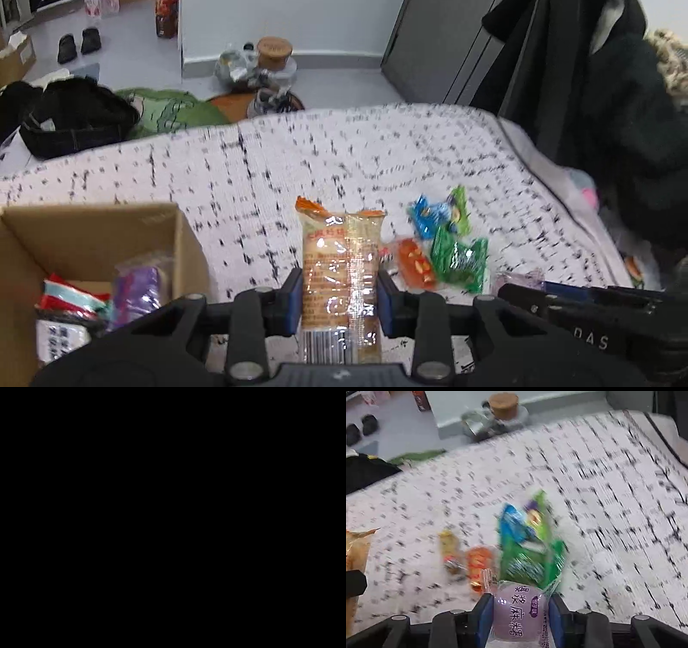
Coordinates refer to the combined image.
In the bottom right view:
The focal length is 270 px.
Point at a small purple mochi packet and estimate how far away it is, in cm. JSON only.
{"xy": [516, 616], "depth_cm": 12.5}
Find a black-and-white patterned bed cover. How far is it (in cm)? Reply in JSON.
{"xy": [640, 521], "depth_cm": 26.3}
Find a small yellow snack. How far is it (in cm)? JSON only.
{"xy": [450, 551], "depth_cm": 26.8}
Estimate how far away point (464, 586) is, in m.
0.26
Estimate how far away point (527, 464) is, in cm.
33.1
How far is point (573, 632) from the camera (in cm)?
9.4
